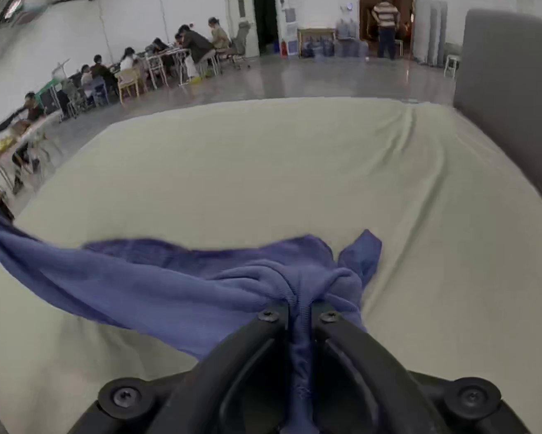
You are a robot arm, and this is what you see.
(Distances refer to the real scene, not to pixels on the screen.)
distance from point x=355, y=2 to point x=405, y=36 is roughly 1.926 m
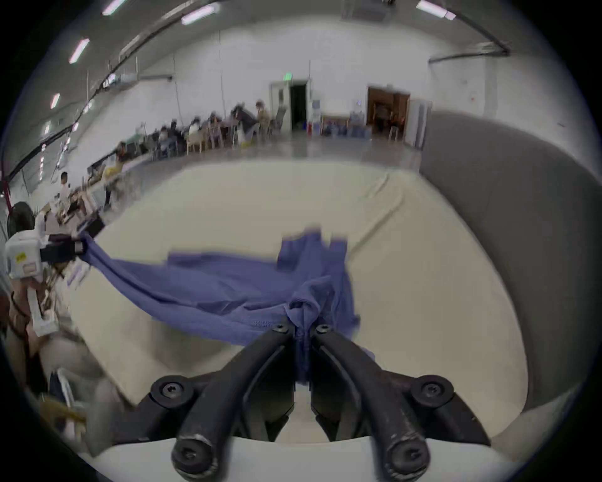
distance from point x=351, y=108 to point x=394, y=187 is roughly 6.175 m
